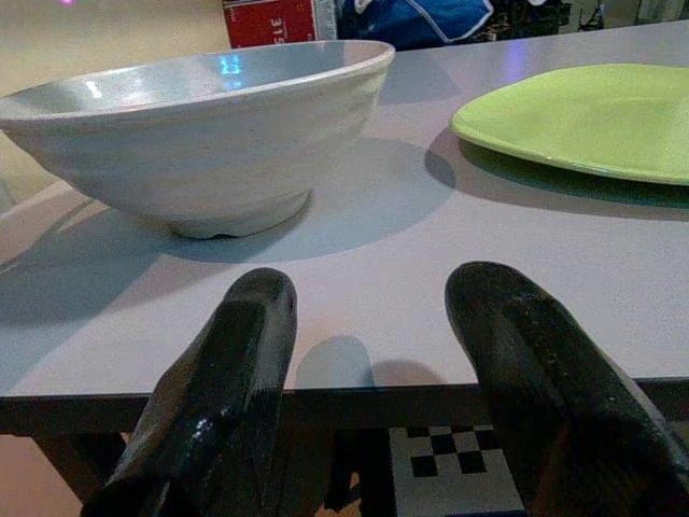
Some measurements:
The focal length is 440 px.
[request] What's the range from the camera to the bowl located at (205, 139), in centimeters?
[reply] 13.2 centimeters
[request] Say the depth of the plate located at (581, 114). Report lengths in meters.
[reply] 0.291 meters
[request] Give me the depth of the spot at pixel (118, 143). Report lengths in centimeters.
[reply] 12.7 centimeters
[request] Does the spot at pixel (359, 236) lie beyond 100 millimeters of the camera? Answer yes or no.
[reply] yes
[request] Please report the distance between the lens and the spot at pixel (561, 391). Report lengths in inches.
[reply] 2.4 inches
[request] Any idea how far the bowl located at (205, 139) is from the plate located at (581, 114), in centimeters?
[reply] 26.4 centimeters
